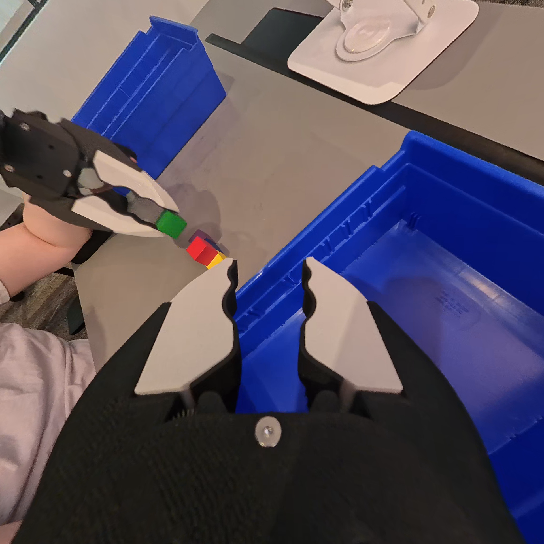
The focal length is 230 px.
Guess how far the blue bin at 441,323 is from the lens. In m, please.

Roughly 0.209 meters.

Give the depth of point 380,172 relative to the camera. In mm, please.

Somewhere near 176 millimeters.

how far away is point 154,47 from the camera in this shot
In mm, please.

It's roughly 480 millimeters from the lens.

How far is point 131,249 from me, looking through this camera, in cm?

The camera is 44.0 centimeters from point 131,249.

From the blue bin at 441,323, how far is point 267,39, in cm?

Approximately 58.0 centimeters.

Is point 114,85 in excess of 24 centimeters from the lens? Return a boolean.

true

